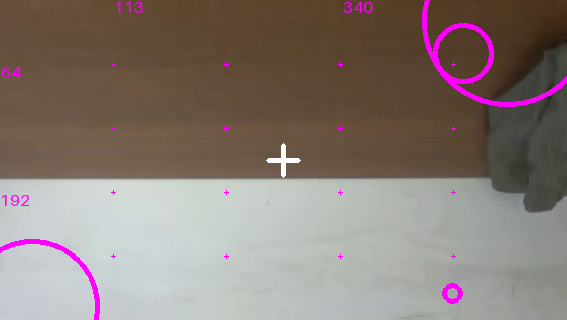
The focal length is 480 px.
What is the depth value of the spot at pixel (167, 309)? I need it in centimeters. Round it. 60 cm
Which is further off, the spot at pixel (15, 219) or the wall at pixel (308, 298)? the spot at pixel (15, 219)
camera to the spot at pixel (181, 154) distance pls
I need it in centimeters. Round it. 60 cm
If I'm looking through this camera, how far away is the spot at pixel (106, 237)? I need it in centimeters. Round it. 65 cm
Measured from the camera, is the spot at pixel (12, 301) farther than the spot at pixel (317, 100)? yes
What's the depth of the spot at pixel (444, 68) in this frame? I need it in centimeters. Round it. 40 cm
